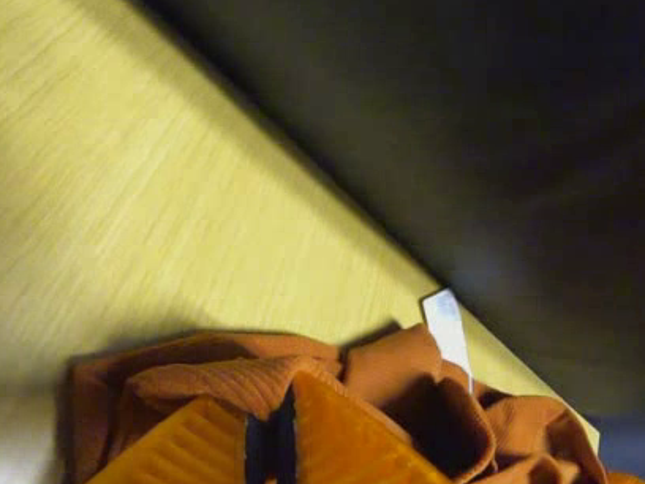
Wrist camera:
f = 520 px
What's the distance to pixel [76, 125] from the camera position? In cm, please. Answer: 19.8
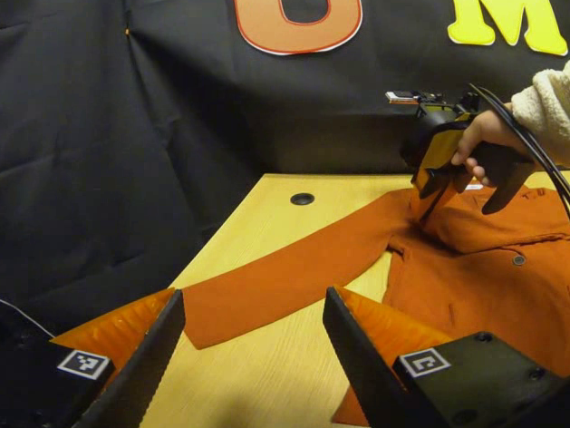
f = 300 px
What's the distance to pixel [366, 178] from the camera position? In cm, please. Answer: 66.5
